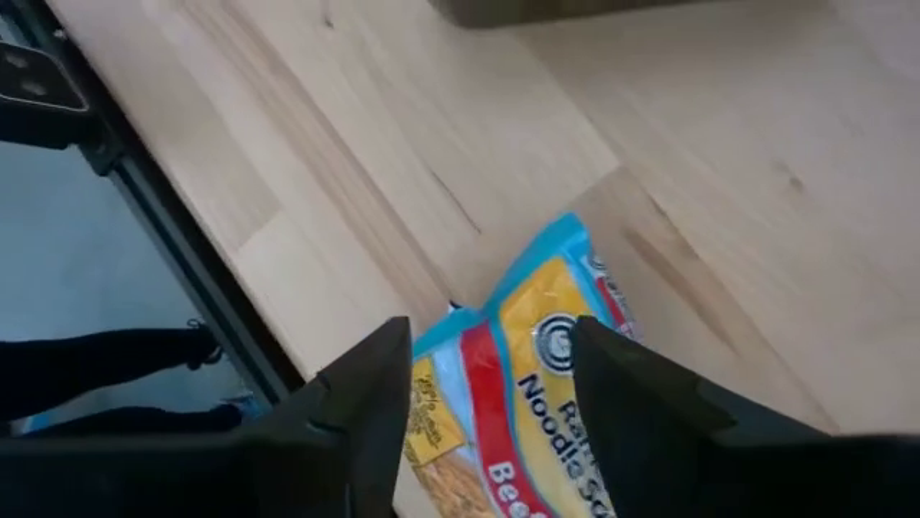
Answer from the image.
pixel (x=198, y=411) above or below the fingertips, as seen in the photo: Below.
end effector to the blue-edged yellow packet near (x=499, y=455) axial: 39 mm.
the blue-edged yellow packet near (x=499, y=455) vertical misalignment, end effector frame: 73 mm down.
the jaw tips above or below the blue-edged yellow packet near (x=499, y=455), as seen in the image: Above.
